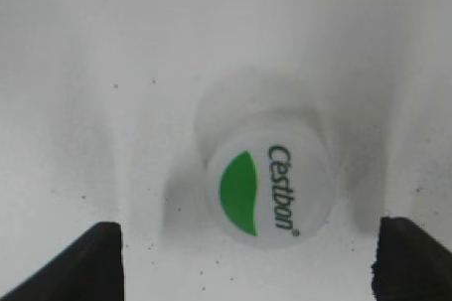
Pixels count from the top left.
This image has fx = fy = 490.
measured fingertip distance to the cap at x=267, y=195	26 mm
